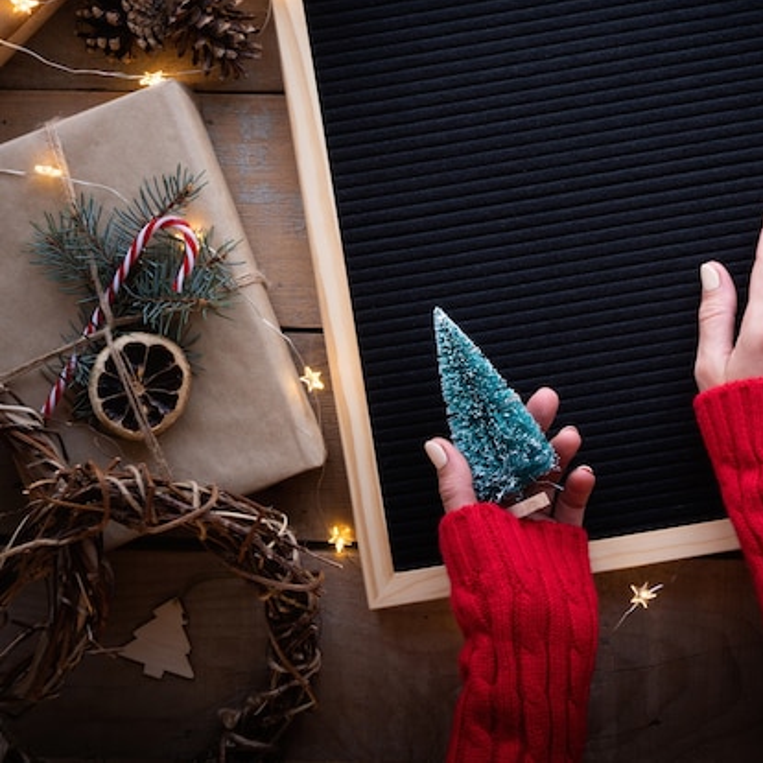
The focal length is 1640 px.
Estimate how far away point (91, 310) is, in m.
0.857
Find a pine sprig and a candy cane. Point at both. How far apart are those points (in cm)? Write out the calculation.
Pine sprig: at (150, 275), depth ≈ 85.0 cm
Candy cane: at (118, 284), depth ≈ 84.1 cm
Gap in the image plane ≈ 1.4 cm
Depth gap = 85.0 − 84.1 = 0.9 cm
Distance = √(gap in the image plane² + depth gap²) = √(1.4² + 0.9²) = 1.7 cm
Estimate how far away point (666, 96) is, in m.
0.879
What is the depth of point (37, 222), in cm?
86.0
